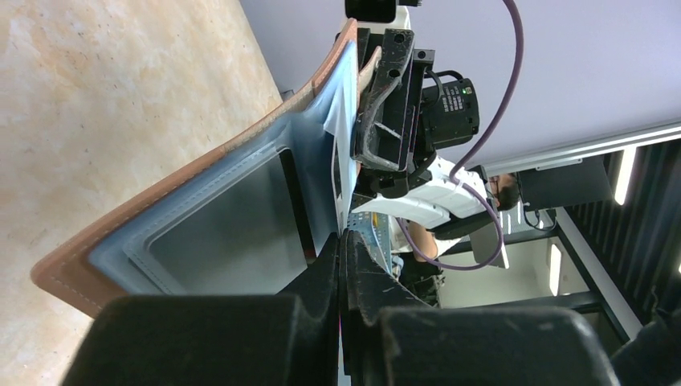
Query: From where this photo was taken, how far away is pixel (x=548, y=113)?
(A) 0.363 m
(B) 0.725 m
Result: (B)
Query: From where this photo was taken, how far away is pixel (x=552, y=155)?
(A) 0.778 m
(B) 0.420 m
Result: (A)
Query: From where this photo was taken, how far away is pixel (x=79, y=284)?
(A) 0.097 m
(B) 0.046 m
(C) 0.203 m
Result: (A)
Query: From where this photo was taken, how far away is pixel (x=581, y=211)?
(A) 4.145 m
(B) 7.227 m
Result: (A)
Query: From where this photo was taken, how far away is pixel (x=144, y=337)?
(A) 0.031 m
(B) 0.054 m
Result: (A)
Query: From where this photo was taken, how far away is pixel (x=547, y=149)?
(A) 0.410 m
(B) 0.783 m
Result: (B)
